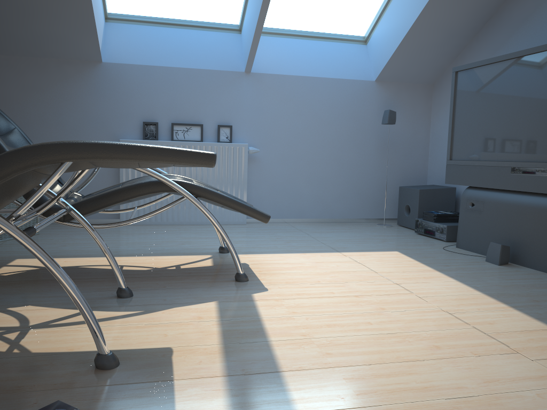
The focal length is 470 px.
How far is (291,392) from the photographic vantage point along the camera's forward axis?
4.53ft

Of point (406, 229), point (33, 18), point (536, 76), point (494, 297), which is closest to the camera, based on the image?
point (494, 297)

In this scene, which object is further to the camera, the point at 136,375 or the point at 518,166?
the point at 518,166

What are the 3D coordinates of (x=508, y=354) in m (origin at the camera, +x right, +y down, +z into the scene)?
(0.84, 0.54, 1.70)

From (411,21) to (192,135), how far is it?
2.27 metres

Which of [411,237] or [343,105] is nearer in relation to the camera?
[411,237]

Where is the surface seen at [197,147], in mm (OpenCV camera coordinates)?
(-725, -547, 4514)

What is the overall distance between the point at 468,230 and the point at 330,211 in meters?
1.65

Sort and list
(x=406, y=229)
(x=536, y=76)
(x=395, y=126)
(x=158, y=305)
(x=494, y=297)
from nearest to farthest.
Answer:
1. (x=158, y=305)
2. (x=494, y=297)
3. (x=536, y=76)
4. (x=406, y=229)
5. (x=395, y=126)

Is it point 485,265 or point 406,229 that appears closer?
point 485,265

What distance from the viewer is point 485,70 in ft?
11.6

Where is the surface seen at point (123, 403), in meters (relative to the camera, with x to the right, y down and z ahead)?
(-0.41, 0.54, 1.29)

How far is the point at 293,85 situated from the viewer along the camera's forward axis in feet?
15.7

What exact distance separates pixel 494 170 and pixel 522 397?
2.38 metres

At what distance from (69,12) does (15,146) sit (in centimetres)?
163

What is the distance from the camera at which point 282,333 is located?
183cm

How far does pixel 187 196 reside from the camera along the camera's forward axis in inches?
97.3

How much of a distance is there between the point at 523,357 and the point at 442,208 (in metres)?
3.08

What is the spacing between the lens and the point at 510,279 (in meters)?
2.79

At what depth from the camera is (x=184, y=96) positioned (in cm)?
456

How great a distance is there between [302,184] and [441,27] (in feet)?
6.44

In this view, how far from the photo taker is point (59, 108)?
4.32 meters

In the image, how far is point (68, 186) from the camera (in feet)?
6.83
